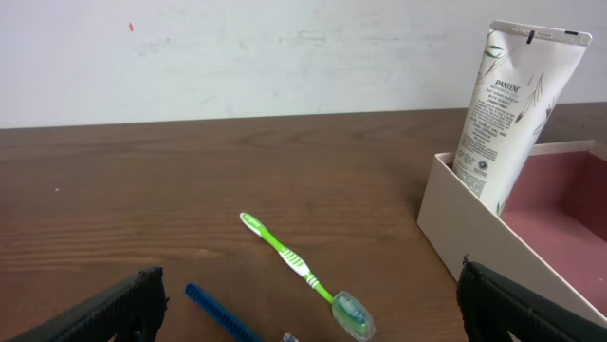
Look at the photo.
Q: Which way should the camera turn, left or right, for the white tube to leave the frame before whatever is at the centre of the current view does?
A: left
Q: Which side of the frame should the arm head for if it wants to touch the white tube: right or left?
A: right
